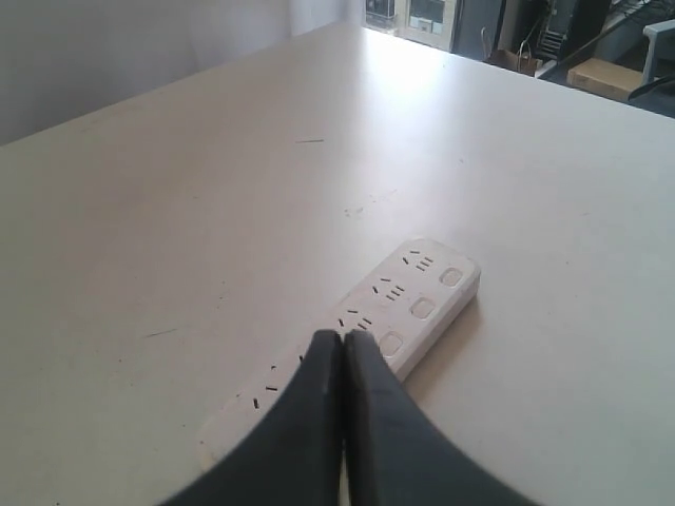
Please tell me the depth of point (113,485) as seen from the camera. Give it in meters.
0.29 m
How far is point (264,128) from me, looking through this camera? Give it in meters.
0.63 m
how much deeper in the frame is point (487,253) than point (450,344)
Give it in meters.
0.08 m
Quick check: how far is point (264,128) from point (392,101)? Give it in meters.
0.18 m
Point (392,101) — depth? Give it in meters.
0.69 m
